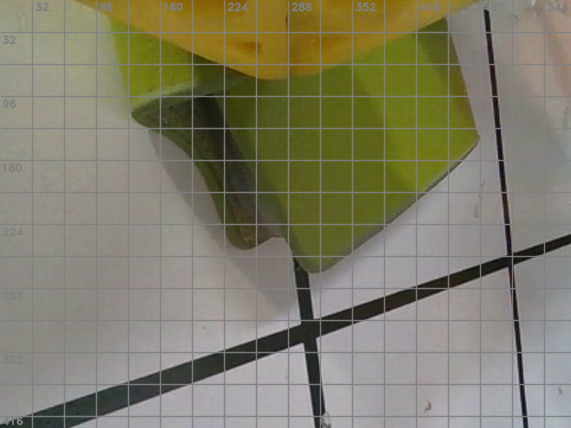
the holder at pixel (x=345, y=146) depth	11.0 centimetres.
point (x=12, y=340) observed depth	8.3 centimetres.
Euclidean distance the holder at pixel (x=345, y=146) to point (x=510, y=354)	11.8 centimetres.
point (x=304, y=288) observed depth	12.5 centimetres.
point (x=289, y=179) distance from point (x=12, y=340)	5.0 centimetres.
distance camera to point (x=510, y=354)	19.0 centimetres.
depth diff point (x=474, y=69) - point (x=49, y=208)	9.6 centimetres.
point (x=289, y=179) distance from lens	10.2 centimetres.
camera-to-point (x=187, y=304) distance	10.4 centimetres.
